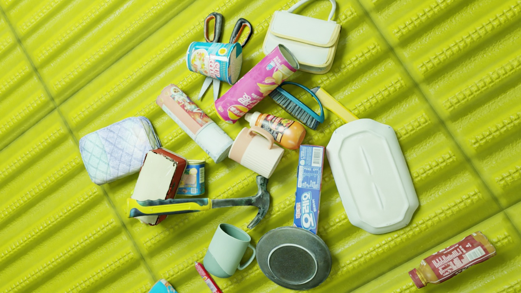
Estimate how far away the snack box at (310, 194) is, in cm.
85.7
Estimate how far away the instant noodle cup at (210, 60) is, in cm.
87.0
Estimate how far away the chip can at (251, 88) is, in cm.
84.3
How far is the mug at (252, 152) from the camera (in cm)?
85.9
